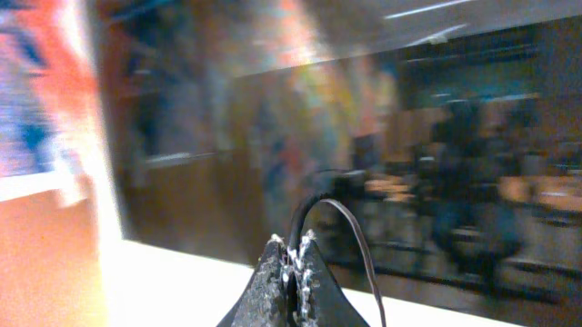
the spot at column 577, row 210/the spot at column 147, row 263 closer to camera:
the spot at column 577, row 210
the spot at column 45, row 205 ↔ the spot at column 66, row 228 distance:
85 mm
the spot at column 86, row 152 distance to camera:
863 mm
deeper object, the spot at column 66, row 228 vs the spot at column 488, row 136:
the spot at column 66, row 228
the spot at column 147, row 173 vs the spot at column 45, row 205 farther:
the spot at column 147, row 173
